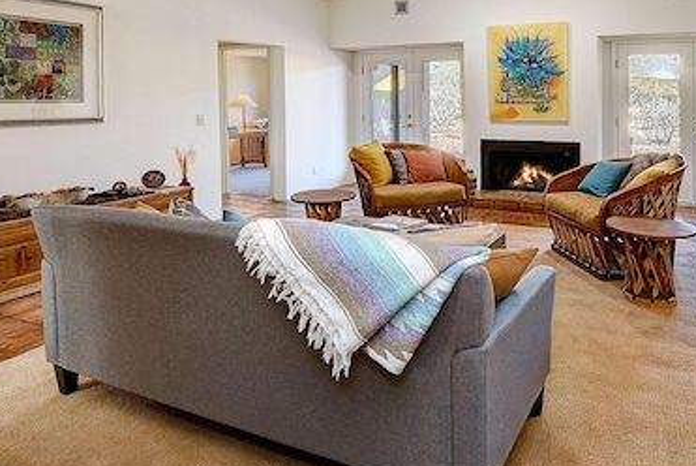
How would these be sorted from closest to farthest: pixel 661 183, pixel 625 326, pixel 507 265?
pixel 507 265, pixel 625 326, pixel 661 183

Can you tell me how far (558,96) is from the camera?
6742 mm

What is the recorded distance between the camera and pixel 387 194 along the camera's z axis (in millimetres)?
5491

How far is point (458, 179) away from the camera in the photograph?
5.92 meters

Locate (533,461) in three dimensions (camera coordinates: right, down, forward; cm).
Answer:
(64, 78, 205)

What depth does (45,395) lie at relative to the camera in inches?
109

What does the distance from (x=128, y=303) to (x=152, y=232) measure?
1.13 ft

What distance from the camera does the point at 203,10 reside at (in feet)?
20.0

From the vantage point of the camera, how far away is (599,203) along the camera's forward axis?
4.13 meters

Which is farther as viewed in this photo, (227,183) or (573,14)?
(227,183)

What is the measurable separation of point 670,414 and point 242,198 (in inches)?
257

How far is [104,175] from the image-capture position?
17.3ft

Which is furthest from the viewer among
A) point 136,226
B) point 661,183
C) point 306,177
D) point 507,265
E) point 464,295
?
point 306,177

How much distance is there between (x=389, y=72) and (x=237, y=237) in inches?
268

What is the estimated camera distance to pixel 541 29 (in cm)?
668

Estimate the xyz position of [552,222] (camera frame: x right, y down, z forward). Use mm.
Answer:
(1674, -85, 4833)

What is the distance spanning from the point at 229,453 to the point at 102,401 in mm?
756

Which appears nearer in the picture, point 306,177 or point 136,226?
point 136,226

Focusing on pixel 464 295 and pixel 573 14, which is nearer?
pixel 464 295

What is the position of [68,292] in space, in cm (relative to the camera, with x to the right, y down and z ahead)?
(-108, 23, 256)

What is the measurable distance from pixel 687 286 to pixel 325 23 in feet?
18.9

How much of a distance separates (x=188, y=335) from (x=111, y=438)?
1.91 feet

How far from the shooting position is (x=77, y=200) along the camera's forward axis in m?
4.55
